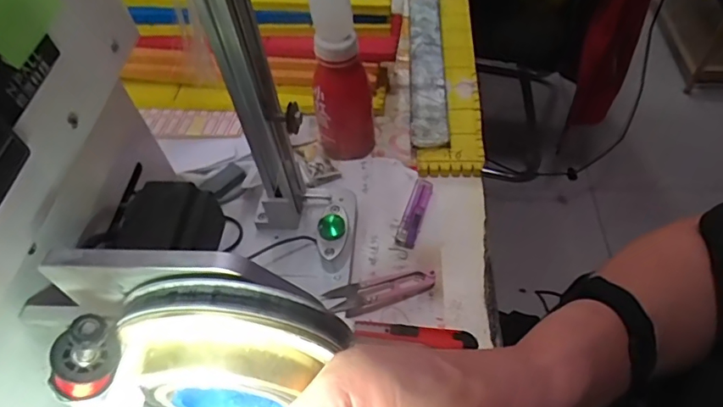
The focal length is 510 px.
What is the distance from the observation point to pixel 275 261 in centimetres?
45.4

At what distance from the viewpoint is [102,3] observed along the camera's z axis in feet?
1.15

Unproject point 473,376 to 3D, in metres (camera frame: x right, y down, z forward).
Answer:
(0.048, 0.074, 0.212)

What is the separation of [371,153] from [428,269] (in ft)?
0.53

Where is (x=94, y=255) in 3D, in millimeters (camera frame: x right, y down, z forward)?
(-125, 25, 244)

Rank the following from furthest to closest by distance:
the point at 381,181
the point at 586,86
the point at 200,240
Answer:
the point at 586,86
the point at 381,181
the point at 200,240

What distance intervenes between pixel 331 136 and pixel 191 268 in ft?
1.04

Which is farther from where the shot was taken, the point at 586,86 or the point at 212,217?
the point at 586,86

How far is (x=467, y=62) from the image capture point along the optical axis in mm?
620

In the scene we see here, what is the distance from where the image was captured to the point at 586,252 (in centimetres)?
143.7

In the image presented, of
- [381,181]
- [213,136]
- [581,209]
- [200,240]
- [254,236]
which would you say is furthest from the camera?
[581,209]

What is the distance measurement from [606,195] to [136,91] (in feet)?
4.03

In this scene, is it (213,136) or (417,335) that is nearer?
(417,335)

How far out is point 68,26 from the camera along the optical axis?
30.8 cm

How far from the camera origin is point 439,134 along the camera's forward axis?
0.54m

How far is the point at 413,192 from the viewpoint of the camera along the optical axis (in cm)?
51.3

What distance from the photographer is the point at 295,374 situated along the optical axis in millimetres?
258

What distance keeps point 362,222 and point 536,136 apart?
3.520 feet

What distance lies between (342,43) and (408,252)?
0.656ft

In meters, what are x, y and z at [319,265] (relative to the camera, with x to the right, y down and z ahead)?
(-0.036, 0.055, 0.449)

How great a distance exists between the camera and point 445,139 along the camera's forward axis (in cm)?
53.8

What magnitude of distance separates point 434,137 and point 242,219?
21.5 cm

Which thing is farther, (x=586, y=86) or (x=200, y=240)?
(x=586, y=86)
